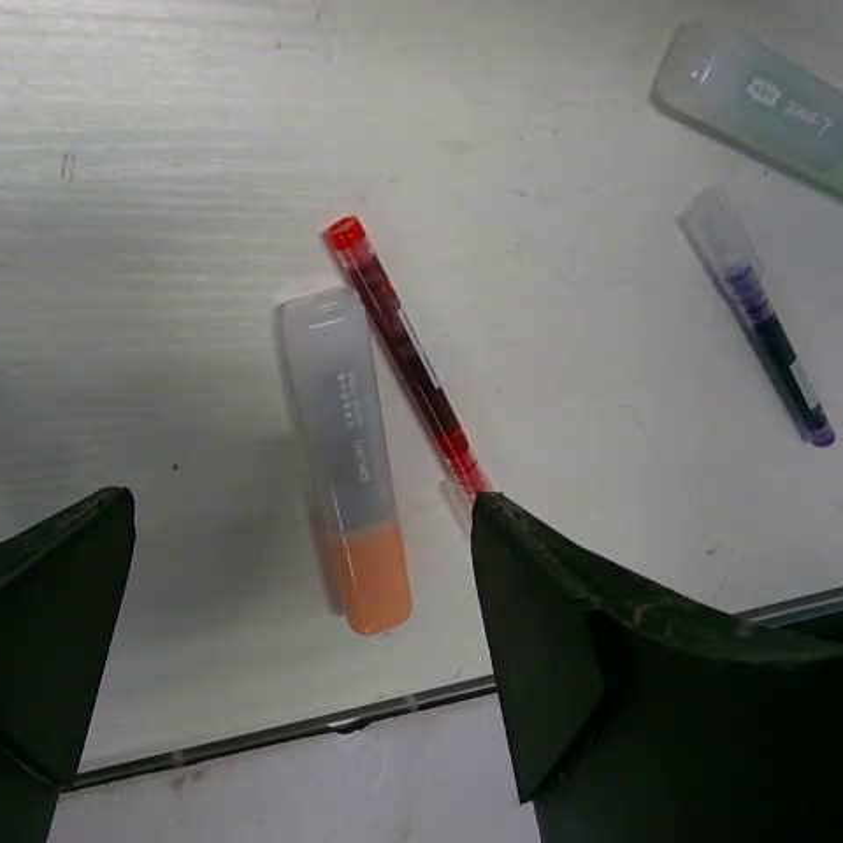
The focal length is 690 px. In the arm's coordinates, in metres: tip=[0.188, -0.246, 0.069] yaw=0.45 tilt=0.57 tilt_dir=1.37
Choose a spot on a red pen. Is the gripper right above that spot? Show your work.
Red pen: pixel (346, 237)
Going straight down, the gripper lands at: (232, 404)
Error right in the picture: about 0.032 m
Error up in the picture: about 0.047 m
Picture right, in the arm's axes = (cos(yaw), sin(yaw)) = (cos(0.45), sin(0.45)) = (0.900, 0.435)
Picture up, in the arm's axes = (-sin(yaw), cos(yaw)) = (-0.435, 0.900)
Move = error right * picture right + error up * picture up = 0.032 * (0.900, 0.435) + 0.047 * (-0.435, 0.900) = (0.008, 0.056) m
Goal = tip + move = (0.188, -0.246) + (0.008, 0.056) = (0.196, -0.190) m
Distance to move = sqrt(0.008^2 + 0.056^2) = 0.057 m
Lined up (within 0.02 m)? 0.057 >= 0.02, so no
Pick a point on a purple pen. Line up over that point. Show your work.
Purple pen: pixel (713, 229)
Going straight down, the gripper lands at: (232, 404)
Error right in the picture: about 0.165 m
Error up in the picture: about 0.041 m
Picture right, in the arm's axes = (cos(yaw), sin(yaw)) = (cos(0.45), sin(0.45)) = (0.900, 0.435)
Picture up, in the arm's axes = (-sin(yaw), cos(yaw)) = (-0.435, 0.900)
Move = error right * picture right + error up * picture up = 0.165 * (0.900, 0.435) + 0.041 * (-0.435, 0.900) = (0.131, 0.109) m
Goal = tip + move = (0.188, -0.246) + (0.131, 0.109) = (0.319, -0.137) m
Distance to move = sqrt(0.131^2 + 0.109^2) = 0.170 m
Already lined up (within 0.02 m)? 0.170 >= 0.02, so no
